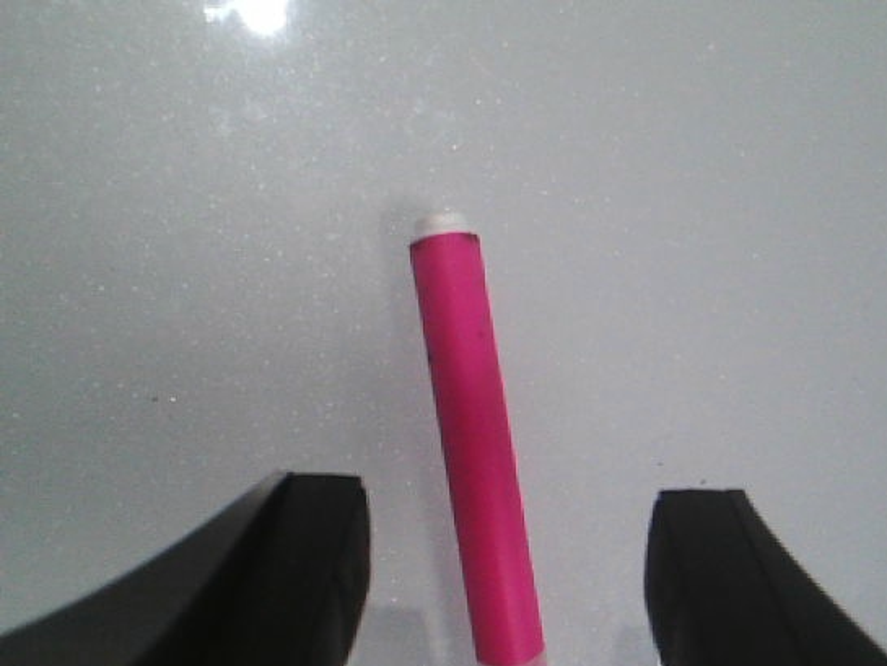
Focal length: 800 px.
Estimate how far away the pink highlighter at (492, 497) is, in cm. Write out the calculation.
True span ≈ 1.5 cm
Opposite edges: (452, 504), (520, 493)
Span in the image = √((520 − 452)² + (504 − 493)²) = 69 px
Depth = focal length × true span / span in the image = 800 × 1.5 / 69 = 17.4 cm
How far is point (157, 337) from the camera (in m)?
0.176
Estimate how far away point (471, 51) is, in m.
0.191
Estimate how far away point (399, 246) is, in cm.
18.5
